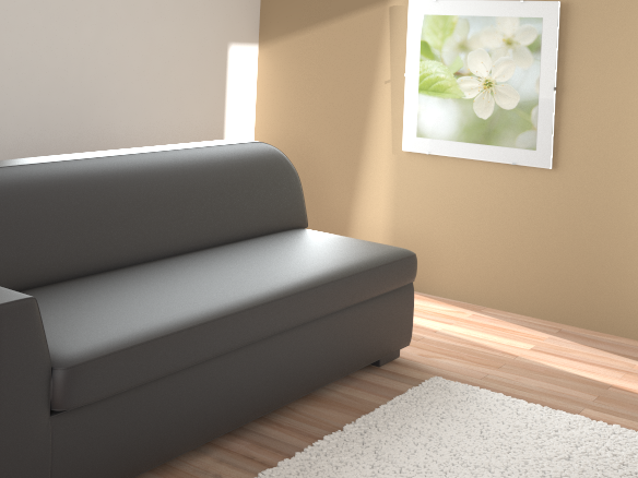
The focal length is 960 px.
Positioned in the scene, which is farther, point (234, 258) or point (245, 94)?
point (245, 94)

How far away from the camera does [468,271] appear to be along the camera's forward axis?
5140 millimetres

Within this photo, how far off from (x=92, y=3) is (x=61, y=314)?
84.1 inches

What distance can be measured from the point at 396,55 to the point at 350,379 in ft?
6.50

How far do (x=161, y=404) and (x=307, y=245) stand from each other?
4.19ft

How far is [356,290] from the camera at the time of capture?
3.72 m

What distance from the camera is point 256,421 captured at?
3.47 m

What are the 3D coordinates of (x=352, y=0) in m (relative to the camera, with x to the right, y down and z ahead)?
(0.19, -1.32, 5.27)

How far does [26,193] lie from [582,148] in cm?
272

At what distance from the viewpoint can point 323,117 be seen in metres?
5.48

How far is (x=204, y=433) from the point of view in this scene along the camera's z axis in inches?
123

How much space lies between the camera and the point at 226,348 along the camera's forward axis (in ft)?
10.1

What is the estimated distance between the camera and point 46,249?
3.18 meters

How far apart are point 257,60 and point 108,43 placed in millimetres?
1244

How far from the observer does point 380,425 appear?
343cm

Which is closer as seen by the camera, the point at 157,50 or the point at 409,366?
the point at 409,366

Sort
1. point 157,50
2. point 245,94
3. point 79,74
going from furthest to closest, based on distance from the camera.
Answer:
point 245,94 → point 157,50 → point 79,74

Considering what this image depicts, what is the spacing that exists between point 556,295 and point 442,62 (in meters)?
1.28

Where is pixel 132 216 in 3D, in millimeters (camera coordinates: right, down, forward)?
(-684, -79, 3539)

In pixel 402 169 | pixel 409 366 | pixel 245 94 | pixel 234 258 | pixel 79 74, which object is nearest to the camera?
pixel 234 258

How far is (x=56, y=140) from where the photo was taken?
14.7ft

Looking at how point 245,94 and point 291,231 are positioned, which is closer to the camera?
point 291,231

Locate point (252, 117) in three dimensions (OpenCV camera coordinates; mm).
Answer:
(-393, -722, 5730)
